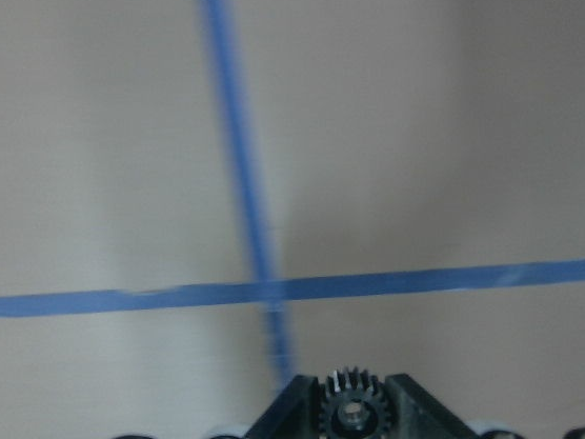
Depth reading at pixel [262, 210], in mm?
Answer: 206 mm.
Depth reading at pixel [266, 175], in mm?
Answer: 203 mm.
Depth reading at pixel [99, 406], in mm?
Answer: 232 mm.
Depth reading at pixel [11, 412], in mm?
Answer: 236 mm.
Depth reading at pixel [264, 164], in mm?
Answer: 202 mm.
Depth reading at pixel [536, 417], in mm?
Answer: 217 mm.
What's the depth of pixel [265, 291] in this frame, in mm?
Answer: 214 mm.
